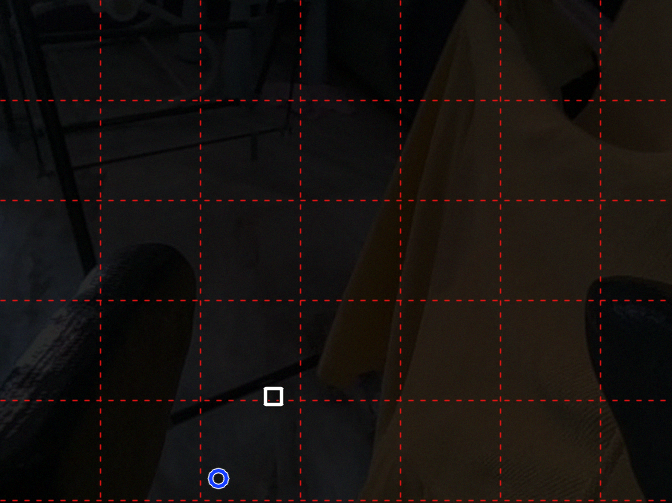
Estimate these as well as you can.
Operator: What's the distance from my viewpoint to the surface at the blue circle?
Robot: 76 centimetres
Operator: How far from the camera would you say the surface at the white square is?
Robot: 85 centimetres
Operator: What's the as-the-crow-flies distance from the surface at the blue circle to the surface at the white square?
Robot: 14 centimetres
